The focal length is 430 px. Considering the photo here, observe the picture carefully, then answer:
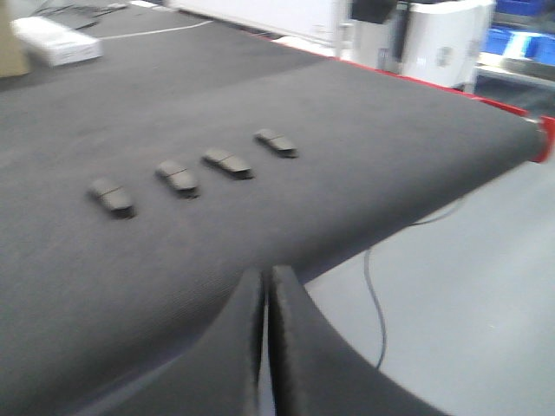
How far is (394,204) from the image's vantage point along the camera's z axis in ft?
2.065

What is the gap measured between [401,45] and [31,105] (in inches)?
60.17

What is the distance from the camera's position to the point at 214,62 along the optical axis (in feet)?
4.110

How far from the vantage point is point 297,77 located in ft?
3.666

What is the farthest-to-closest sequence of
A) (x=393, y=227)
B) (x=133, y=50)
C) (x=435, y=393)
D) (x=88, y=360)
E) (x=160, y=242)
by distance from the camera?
(x=133, y=50) → (x=435, y=393) → (x=393, y=227) → (x=160, y=242) → (x=88, y=360)

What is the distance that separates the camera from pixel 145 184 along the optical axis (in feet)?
2.145

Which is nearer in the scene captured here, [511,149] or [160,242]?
[160,242]

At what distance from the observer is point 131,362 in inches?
16.93

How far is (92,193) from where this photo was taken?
0.631 meters

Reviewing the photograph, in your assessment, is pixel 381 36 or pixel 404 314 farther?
pixel 381 36

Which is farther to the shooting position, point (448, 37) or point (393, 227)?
point (448, 37)

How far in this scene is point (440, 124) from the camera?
2.767 feet

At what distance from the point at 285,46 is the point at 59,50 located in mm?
687

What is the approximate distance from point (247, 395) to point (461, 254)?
6.148 ft

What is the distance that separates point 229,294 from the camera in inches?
17.98

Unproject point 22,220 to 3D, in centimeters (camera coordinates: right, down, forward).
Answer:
(-32.7, 4.1, 57.7)

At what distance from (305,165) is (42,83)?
775mm

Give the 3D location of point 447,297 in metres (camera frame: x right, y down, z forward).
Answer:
(0.661, 0.395, 1.577)

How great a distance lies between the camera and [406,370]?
4.363ft

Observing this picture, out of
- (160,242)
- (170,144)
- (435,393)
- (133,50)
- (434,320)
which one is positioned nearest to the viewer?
(160,242)

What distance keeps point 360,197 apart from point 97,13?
73.31 inches

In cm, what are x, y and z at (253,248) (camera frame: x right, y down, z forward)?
(-1.7, 7.3, 53.0)

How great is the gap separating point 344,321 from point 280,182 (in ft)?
3.230
